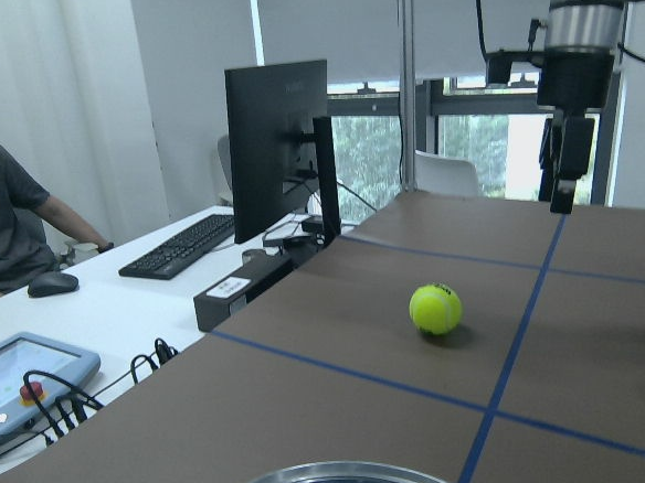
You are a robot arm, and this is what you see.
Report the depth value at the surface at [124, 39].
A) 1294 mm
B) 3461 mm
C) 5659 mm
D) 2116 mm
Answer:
D)
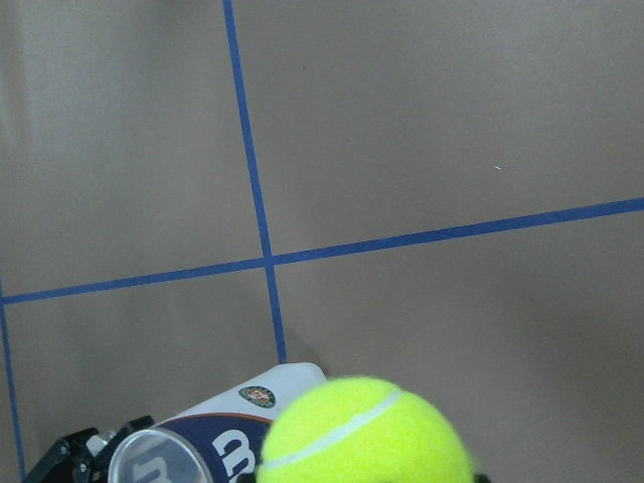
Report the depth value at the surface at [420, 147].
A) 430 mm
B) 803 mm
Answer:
A)
